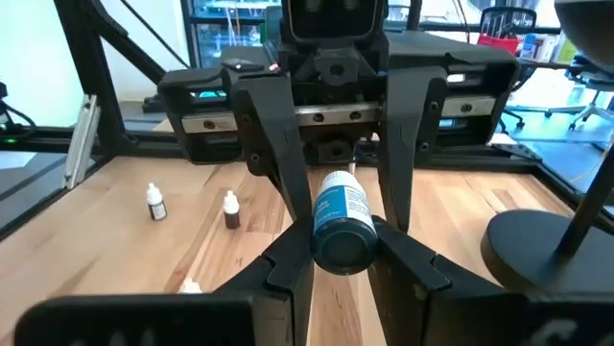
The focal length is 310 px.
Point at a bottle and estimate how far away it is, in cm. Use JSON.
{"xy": [343, 236], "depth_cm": 8.6}
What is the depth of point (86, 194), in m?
0.436
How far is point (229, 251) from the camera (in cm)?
35.0
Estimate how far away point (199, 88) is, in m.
0.161
